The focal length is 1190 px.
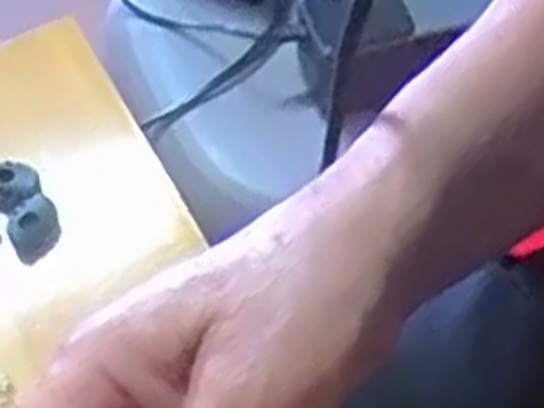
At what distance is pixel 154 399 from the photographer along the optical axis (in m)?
0.307

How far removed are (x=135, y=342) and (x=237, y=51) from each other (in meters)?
0.453

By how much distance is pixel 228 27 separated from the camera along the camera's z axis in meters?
0.745

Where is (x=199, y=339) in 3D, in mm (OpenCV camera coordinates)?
(-19, 35, 305)

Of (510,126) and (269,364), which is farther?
(510,126)

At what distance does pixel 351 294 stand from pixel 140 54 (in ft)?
1.496

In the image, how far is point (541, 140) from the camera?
1.239 feet

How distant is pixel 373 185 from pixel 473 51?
0.079 meters

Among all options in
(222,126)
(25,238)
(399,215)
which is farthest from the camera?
(222,126)

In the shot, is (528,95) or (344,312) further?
(528,95)

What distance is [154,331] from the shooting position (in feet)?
1.002

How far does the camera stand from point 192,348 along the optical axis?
30.5cm

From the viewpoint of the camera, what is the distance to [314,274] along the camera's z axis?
12.19 inches

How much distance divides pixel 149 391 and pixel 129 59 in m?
0.455

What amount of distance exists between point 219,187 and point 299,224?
0.365m

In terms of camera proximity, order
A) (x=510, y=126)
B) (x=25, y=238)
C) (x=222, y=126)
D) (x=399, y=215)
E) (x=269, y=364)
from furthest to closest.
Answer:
(x=222, y=126), (x=25, y=238), (x=510, y=126), (x=399, y=215), (x=269, y=364)

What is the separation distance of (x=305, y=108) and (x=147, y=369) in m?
0.430

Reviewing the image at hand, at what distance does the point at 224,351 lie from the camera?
0.298 metres

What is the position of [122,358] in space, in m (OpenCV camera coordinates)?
(-0.038, 0.040, 0.304)

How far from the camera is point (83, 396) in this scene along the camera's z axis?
303 millimetres

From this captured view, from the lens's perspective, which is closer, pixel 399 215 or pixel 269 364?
pixel 269 364

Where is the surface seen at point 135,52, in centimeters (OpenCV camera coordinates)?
(-8.5, -9.4, 74.0)

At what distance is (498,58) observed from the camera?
0.381 meters
